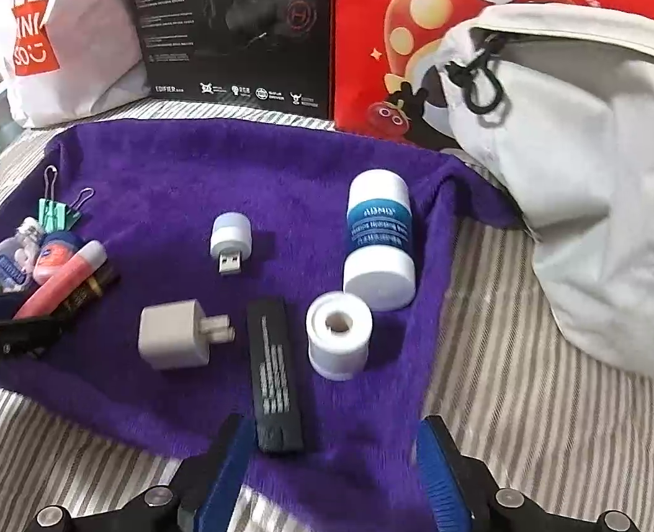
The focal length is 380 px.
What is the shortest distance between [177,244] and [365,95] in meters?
0.175

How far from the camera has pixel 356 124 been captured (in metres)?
0.297

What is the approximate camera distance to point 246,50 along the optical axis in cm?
29.4

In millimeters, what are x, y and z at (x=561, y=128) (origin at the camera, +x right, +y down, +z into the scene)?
(106, -68, 146)

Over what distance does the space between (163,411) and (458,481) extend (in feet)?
0.482

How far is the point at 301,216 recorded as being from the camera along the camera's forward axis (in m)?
0.241

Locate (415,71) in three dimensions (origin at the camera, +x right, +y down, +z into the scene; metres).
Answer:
(0.059, -0.138, 0.237)

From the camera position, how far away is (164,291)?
0.688ft

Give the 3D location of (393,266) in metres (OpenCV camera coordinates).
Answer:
(0.030, 0.000, 0.175)

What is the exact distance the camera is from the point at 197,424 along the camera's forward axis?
163 mm

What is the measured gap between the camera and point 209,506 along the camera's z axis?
0.218 feet

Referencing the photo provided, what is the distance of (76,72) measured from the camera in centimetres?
30.0

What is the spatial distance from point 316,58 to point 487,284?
0.218 m

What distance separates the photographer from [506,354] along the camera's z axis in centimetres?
18.8

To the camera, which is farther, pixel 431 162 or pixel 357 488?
pixel 431 162

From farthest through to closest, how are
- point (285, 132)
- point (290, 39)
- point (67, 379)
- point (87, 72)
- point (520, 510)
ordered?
1. point (87, 72)
2. point (290, 39)
3. point (285, 132)
4. point (67, 379)
5. point (520, 510)

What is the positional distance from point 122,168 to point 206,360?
0.203 meters

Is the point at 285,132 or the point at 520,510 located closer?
the point at 520,510

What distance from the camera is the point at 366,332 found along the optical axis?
0.159 m

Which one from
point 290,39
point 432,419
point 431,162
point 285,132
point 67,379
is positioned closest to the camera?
point 432,419

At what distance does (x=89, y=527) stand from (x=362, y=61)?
0.975 feet

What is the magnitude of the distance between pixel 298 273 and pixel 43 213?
218 mm

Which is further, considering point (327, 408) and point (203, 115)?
point (203, 115)
